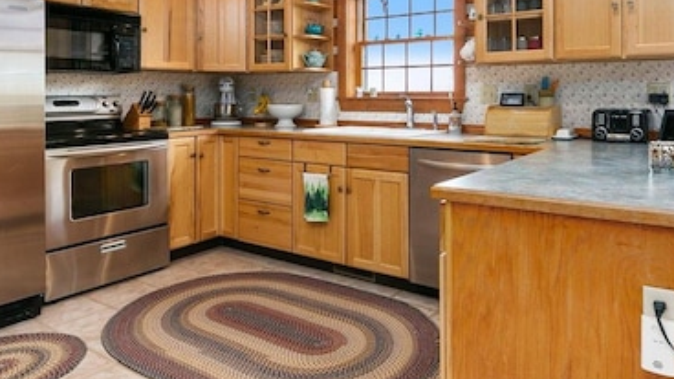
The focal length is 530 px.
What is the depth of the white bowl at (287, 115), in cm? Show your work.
Edge pixels: (267, 110), (303, 110)
Physical size ~ 30.4 cm
Apparent size = 303 - 267 = 36 px
Depth = focal length * physical size / apparent size = 530 * 30.4 / 36 = 447.6 cm
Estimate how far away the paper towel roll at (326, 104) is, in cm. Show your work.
Edge pixels: (328, 86), (328, 127)
Physical size ~ 33.6 cm
Apparent size = 127 - 86 = 41 px
Depth = focal length * physical size / apparent size = 530 * 33.6 / 41 = 434.3 cm
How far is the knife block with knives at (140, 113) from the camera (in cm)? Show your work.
Edge pixels: (147, 90), (134, 131)
Physical size ~ 31.6 cm
Apparent size = sqrt((147 - 134)**2 + (131 - 90)**2) = 43 px
Depth = focal length * physical size / apparent size = 530 * 31.6 / 43 = 389.5 cm
